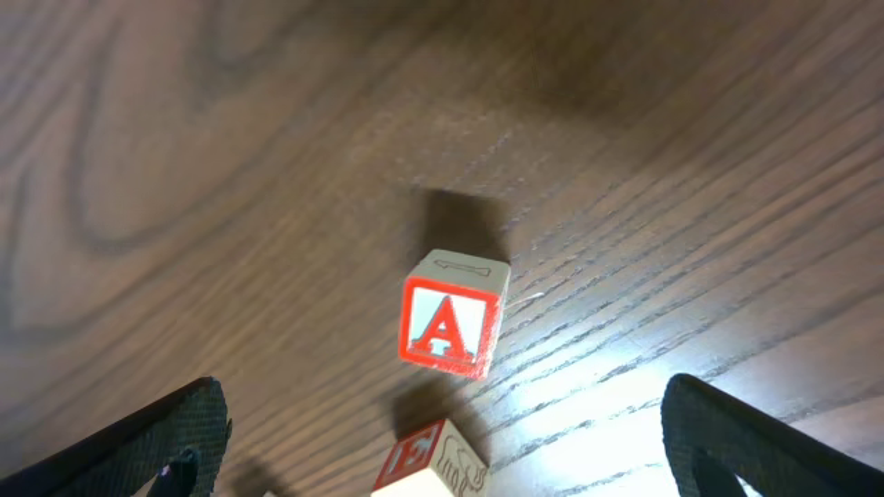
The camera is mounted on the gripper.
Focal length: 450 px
the block at 456,283 vertical offset from gripper line, tool frame = 5 millimeters up
depth at the block at 456,283 = 134 millimeters
left/right shift for the block at 456,283 = 5 millimeters right
